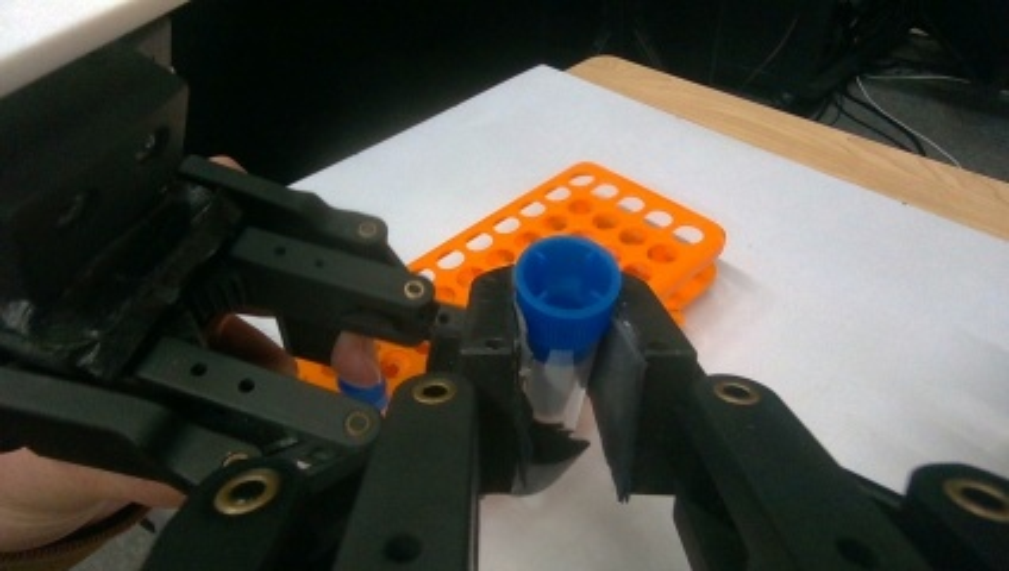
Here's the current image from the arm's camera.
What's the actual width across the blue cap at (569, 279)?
1.6 centimeters.
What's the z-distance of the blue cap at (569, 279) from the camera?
9.7 centimeters.
